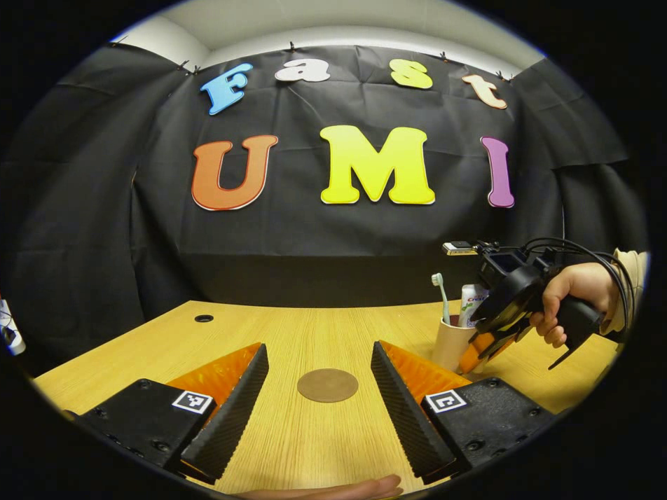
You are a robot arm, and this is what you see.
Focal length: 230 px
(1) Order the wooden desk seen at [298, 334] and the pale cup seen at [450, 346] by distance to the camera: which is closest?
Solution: pale cup
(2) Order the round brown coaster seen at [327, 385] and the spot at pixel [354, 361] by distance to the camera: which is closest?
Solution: round brown coaster seen at [327, 385]
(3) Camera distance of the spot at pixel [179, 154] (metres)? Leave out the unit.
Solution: 0.549
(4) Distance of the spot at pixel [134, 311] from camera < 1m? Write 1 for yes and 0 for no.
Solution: 1
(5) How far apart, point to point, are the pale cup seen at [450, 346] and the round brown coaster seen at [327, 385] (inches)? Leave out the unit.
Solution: 7.4
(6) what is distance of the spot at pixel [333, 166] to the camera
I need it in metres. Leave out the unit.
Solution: 0.617
